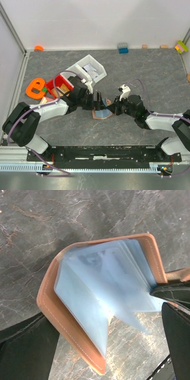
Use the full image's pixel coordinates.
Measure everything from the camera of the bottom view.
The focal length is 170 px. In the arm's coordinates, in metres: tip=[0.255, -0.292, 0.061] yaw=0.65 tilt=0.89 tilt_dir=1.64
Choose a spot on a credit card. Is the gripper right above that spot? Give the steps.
Credit card: pixel (113, 271)
Going straight down, the gripper lands at: (97, 300)
Offset right in the image ≈ 0.004 m
Offset up in the image ≈ 0.031 m
Image right, in the arm's axes = (cos(yaw), sin(yaw)) = (cos(0.65), sin(0.65)) = (0.796, 0.605)
Image up, in the arm's axes = (-sin(yaw), cos(yaw)) = (-0.605, 0.796)
Move = offset right · image right + offset up · image up = 0.004 · (0.796, 0.605) + 0.031 · (-0.605, 0.796) = (-0.016, 0.027) m
New position = tip + move = (0.255, -0.292) + (-0.016, 0.027) = (0.239, -0.265) m
Distance to move = √((-0.016)² + 0.027²) = 0.031 m
Lined up (within 0.02 m)? 0.031 ≥ 0.02, so no
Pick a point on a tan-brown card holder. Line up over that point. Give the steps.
Tan-brown card holder: pixel (62, 321)
Going straight down, the gripper lands at: (97, 300)
Offset right in the image ≈ -0.045 m
Offset up in the image ≈ -0.001 m
Image right, in the arm's axes = (cos(yaw), sin(yaw)) = (cos(0.65), sin(0.65)) = (0.796, 0.605)
Image up, in the arm's axes = (-sin(yaw), cos(yaw)) = (-0.605, 0.796)
Move = offset right · image right + offset up · image up = -0.045 · (0.796, 0.605) + (-0.001) · (-0.605, 0.796) = (-0.035, -0.028) m
New position = tip + move = (0.255, -0.292) + (-0.035, -0.028) = (0.220, -0.320) m
Distance to move = √((-0.035)² + (-0.028)²) = 0.045 m
Lined up already (within 0.02 m)? 0.045 ≥ 0.02, so no
